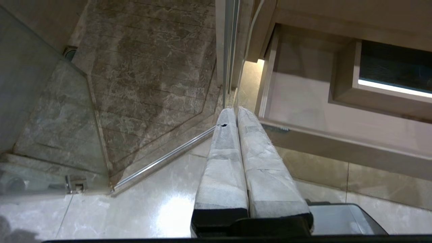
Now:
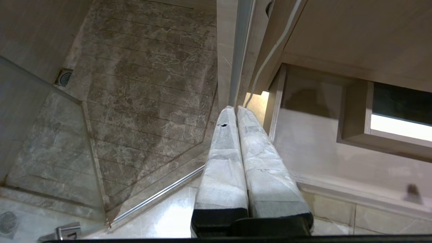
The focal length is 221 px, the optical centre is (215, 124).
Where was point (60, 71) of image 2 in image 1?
[65, 48]
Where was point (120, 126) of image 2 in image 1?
[123, 98]
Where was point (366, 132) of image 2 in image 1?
[353, 86]
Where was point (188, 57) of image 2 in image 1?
[188, 34]
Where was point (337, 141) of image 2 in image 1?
[328, 101]
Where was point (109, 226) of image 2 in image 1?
[113, 189]
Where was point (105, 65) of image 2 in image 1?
[109, 42]
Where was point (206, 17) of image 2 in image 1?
out of view
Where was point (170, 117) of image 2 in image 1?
[171, 89]
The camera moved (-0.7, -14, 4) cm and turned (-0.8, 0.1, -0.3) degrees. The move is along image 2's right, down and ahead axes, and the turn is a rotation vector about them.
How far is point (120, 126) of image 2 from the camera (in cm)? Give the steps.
Match in image 1: (123, 98)
Lens distortion: small
With the camera's turn undone = (123, 98) rotated by (0.8, -0.1, 0.3) degrees = (123, 94)
Shift in y = 94 - 126 = -32 px
Pixels from centre = 94 - 124 = -30 px
Depth = (focal length · move down - pixels from centre · move ahead) / shift = (221 · (-14) - (-30) · 4) / (-32) = (-3094 - (-120)) / (-32) = -2974 / (-32) = 92.9 cm
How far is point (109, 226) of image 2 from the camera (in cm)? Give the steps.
Match in image 1: (113, 189)
Lens distortion: small
With the camera's turn undone = (113, 189) rotated by (0.8, -0.1, 0.3) degrees = (113, 185)
Shift in y = 185 - 226 = -41 px
Pixels from centre = 185 - 124 = 61 px
Depth = (focal length · move down - pixels from centre · move ahead) / shift = (221 · (-14) - 61 · 4) / (-41) = (-3094 - 244) / (-41) = -3338 / (-41) = 81.4 cm
